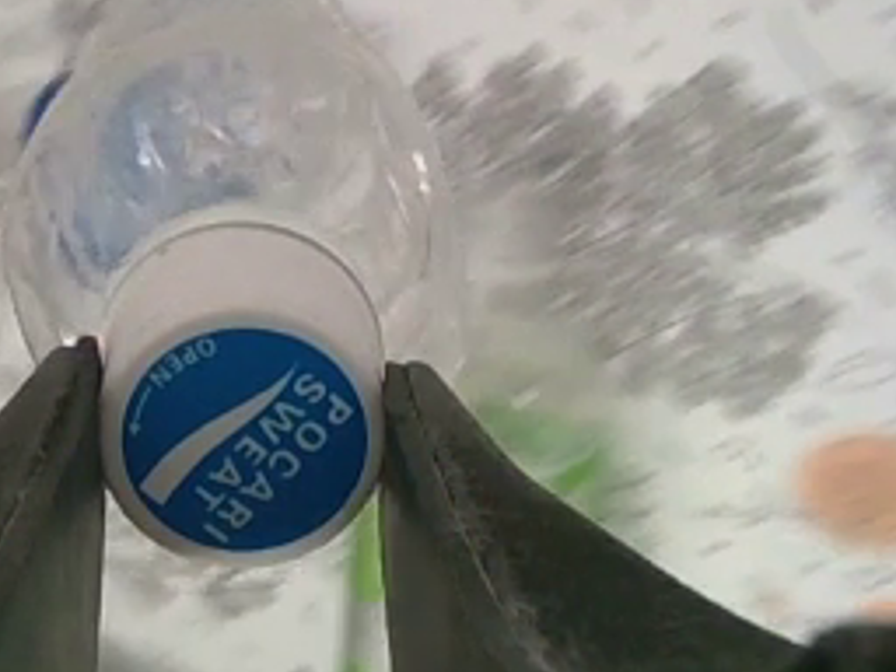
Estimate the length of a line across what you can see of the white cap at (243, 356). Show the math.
Real size: about 3.4 cm
Opposite edges: (243, 225), (243, 561)
Apparent size = 561 - 225 = 336 px
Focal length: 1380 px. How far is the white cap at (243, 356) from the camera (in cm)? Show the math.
Depth = focal length * real size / apparent size = 1380 * 3.4 / 336 = 14.0 cm
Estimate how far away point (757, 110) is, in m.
0.34
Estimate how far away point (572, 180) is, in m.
0.37
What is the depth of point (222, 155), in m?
0.17
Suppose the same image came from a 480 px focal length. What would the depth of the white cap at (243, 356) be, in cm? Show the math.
Depth = focal length * real size / apparent size = 480 * 3.4 / 336 = 4.9 cm
